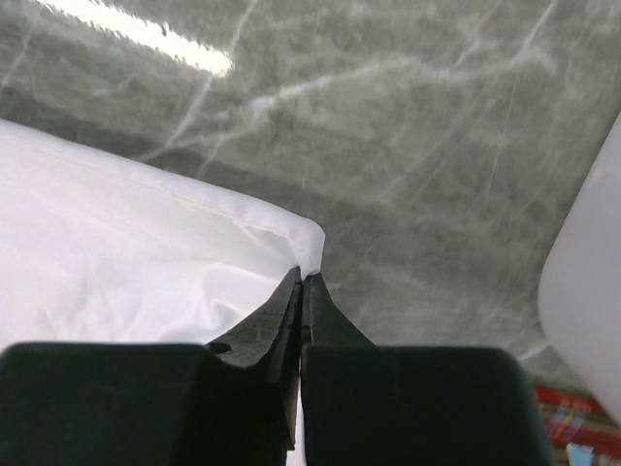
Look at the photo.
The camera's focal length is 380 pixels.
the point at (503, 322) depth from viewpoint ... 23.5 centimeters
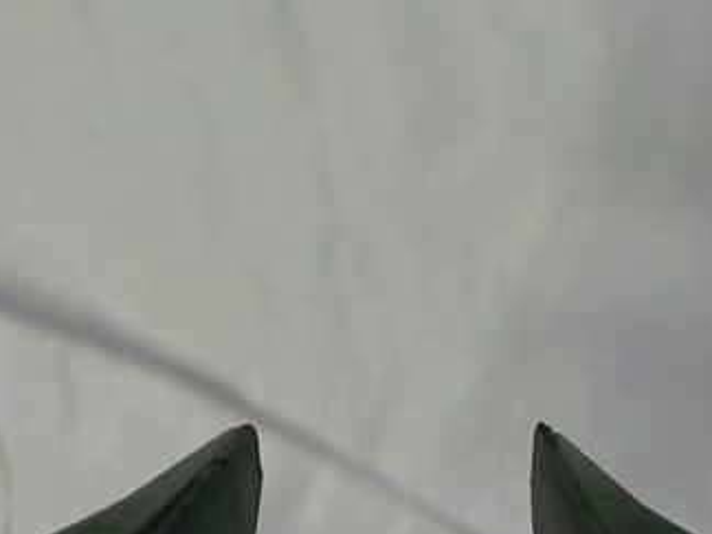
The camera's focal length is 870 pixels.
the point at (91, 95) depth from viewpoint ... 27.3 centimeters
